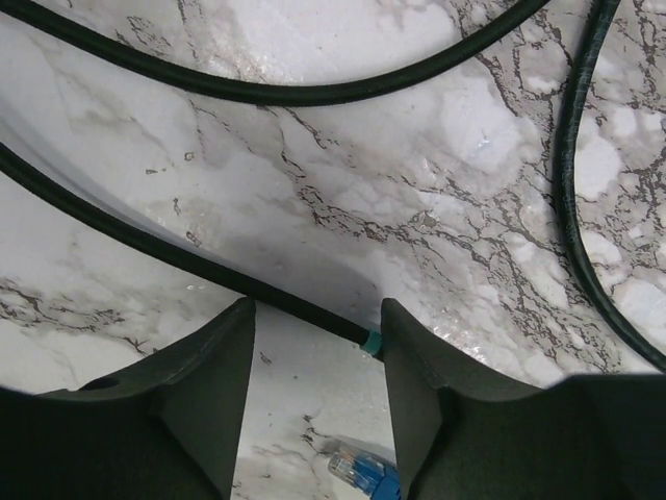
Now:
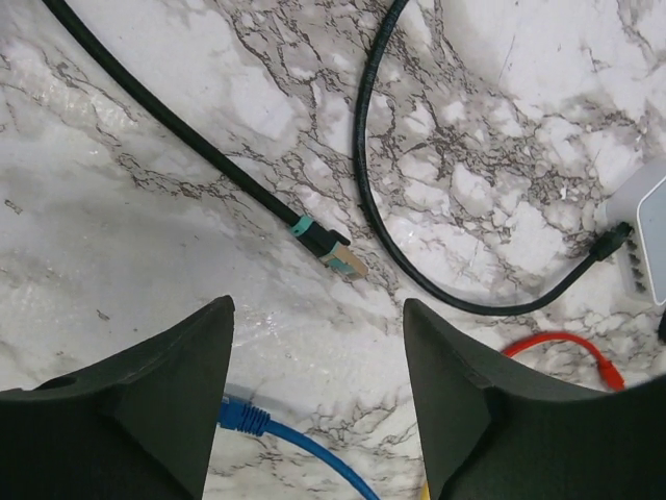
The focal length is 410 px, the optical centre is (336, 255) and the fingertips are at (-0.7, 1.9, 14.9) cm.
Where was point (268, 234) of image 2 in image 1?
[459, 290]
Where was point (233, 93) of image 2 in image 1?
[444, 113]
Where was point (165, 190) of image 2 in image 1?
[347, 229]
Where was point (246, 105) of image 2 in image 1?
[458, 129]
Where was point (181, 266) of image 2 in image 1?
[352, 315]
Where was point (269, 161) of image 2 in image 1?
[476, 201]
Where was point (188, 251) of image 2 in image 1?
[363, 300]
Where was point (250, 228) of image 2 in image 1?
[439, 281]
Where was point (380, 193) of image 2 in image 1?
[620, 248]
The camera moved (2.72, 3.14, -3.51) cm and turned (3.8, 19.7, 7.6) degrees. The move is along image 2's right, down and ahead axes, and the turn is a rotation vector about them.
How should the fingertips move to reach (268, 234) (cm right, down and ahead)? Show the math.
In image 1: (459, 290)
Lens distortion: small
Without the rotation = (459, 290) rotated by (-3.8, -19.7, -7.6) degrees = (320, 309)
Shift in y = 309 - 234 = 75 px
Pixels from centre = 309 - 255 = 54 px
Depth = (focal length * move down - pixels from centre * move ahead) / shift = (410 * 3.14 - 54 * (-3.51)) / 75 = (1287.4 - (-189.54)) / 75 = 1476.94 / 75 = 19.7 cm
Right of the camera = (x - centre x) * depth / focal length = (268 - 336) * 19.7 / 410 = -3.3 cm
Down from the camera = (y - centre y) * depth / focal length = (234 - 255) * 19.7 / 410 = -1.0 cm
Offset = (right, down, depth) - fingertips = (-3.3, -1.0, 19.7) - (-0.7, 1.9, 14.9) = (-2.6, -2.9, 4.8) cm
Between the fingers? no
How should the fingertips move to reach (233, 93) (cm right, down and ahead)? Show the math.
In image 1: (444, 113)
Lens distortion: small
Without the rotation = (444, 113) rotated by (-3.8, -19.7, -7.6) degrees = (283, 142)
Shift in x = 283 - 233 = 50 px
Pixels from centre = 283 - 336 = -53 px
Depth = (focal length * move right - pixels from centre * move ahead) / shift = (410 * 2.72 - (-53) * (-3.51)) / 50 = (1115.2 - 186.03) / 50 = 929.17 / 50 = 18.6 cm
Right of the camera = (x - centre x) * depth / focal length = (233 - 336) * 18.6 / 410 = -4.7 cm
Down from the camera = (y - centre y) * depth / focal length = (93 - 255) * 18.6 / 410 = -7.3 cm
Offset = (right, down, depth) - fingertips = (-4.7, -7.3, 18.6) - (-0.7, 1.9, 14.9) = (-4.0, -9.2, 3.7) cm
Between the fingers? no
